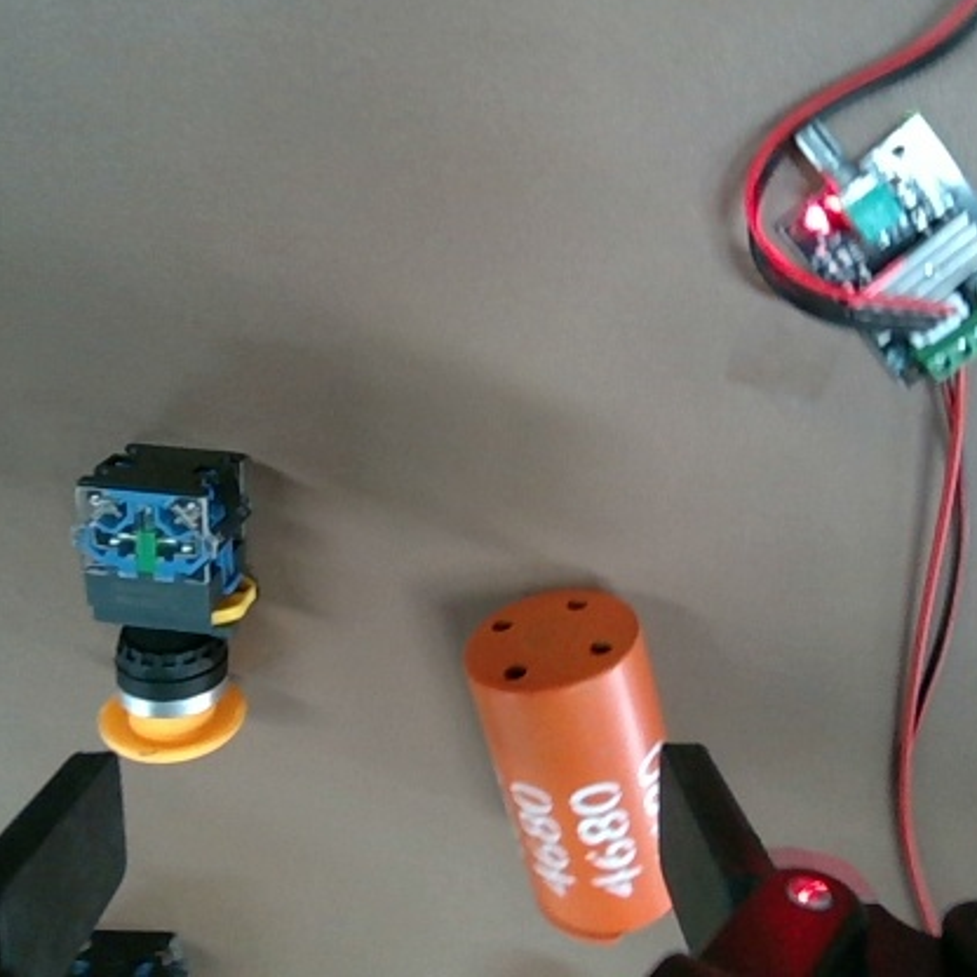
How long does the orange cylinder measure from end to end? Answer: 89mm.
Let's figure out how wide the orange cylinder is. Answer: 41mm.
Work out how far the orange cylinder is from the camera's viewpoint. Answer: 218mm.
